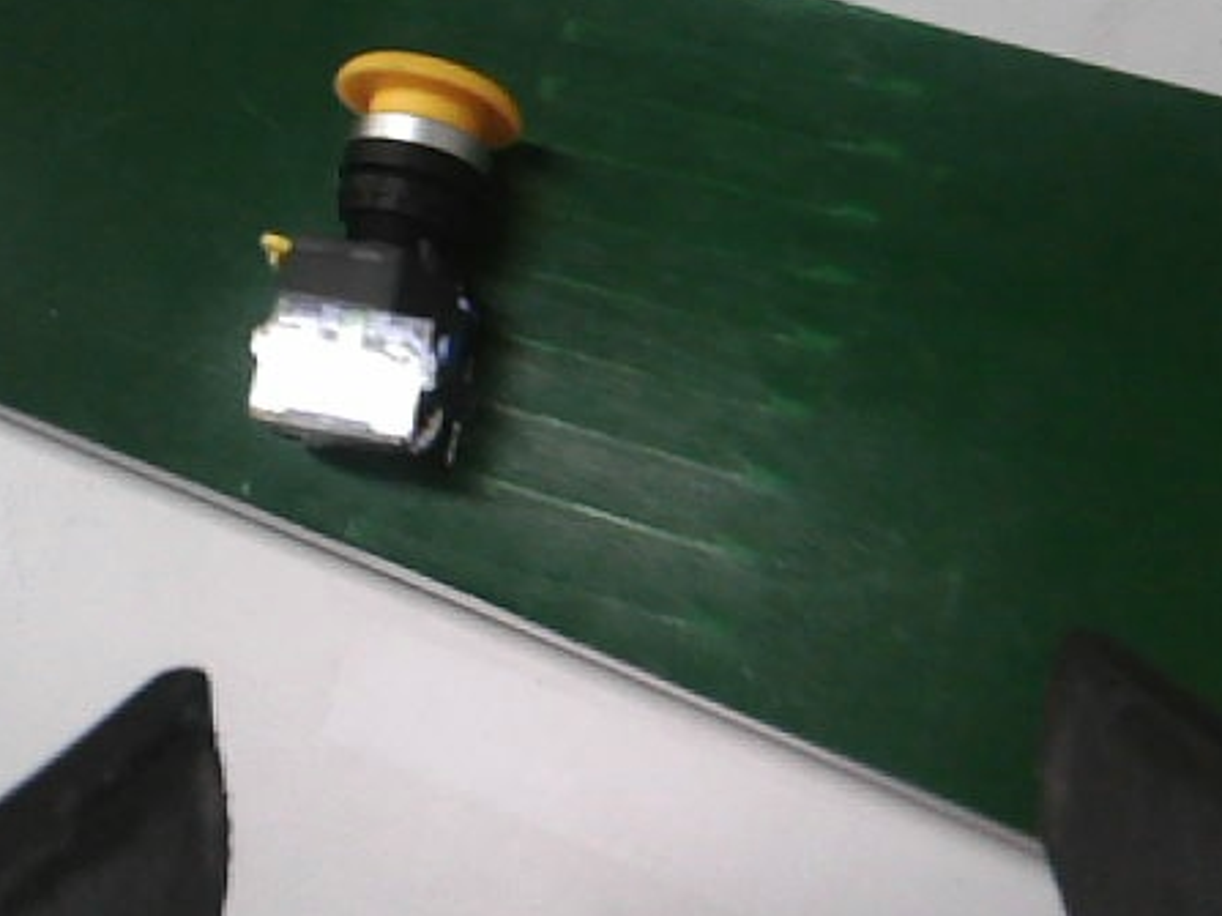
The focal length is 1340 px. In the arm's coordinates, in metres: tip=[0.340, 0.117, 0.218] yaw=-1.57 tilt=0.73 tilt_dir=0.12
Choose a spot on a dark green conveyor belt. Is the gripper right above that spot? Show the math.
Dark green conveyor belt: pixel (922, 351)
Where the gripper would land: (749, 846)
Offset right in the image ≈ 0.042 m
Offset up in the image ≈ 0.090 m
Image right, in the arm's axes = (cos(yaw), sin(yaw)) = (cos(-1.57), sin(-1.57)) = (0.001, -1.000)
Image up, in the arm's axes = (-sin(yaw), cos(yaw)) = (1.000, 0.001)
Move = offset right · image right + offset up · image up = 0.042 · (0.001, -1.000) + 0.090 · (1.000, 0.001) = (0.090, -0.042) m
Goal = tip + move = (0.340, 0.117) + (0.090, -0.042) = (0.430, 0.075) m
Distance to move = √(0.090² + (-0.042)²) = 0.099 m
Lined up (within 0.02 m)? 0.099 ≥ 0.02, so no
